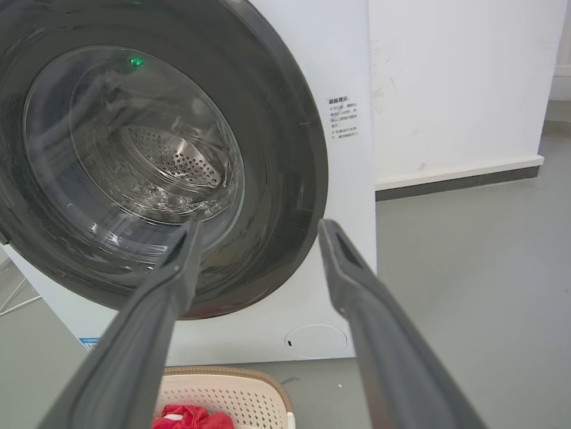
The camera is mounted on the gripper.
Say the depth of the spot at [249, 353]. Measure in millimeters. Answer in a sentence. From the lens, the spot at [249, 353] is about 604 millimetres away.
Could you figure out which of the spot at [68, 265] and the spot at [493, 279] is farther away? Answer in a sentence. Of the two, the spot at [68, 265] and the spot at [493, 279], the farther is the spot at [493, 279].
The spot at [138, 136] closer than 1000 millimetres to the lens? Yes
What's the straight distance from the spot at [316, 370] over to the spot at [539, 410]? Measure in millimeters. Reply in plain English. Straight-line distance, the spot at [316, 370] to the spot at [539, 410]: 368 millimetres.
Pick the farther one: the spot at [291, 22] or the spot at [539, 410]. Answer in a sentence. Between the spot at [291, 22] and the spot at [539, 410], the object deeper in the scene is the spot at [539, 410].
